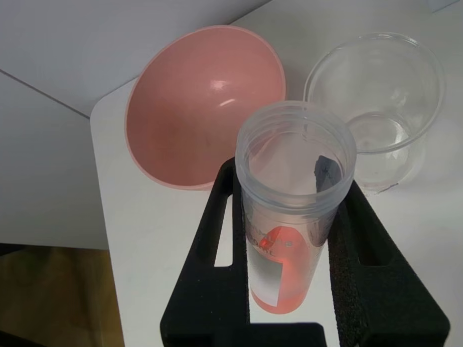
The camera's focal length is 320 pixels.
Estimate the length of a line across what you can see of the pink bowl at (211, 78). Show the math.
Real span ≈ 14.9 cm
Edge pixels: (141, 170), (255, 34)
Span in the image = √((255 − 141)² + (170 − 34)²) = 177 px
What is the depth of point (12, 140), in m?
0.426
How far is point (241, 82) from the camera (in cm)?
32.8
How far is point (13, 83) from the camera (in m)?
0.353
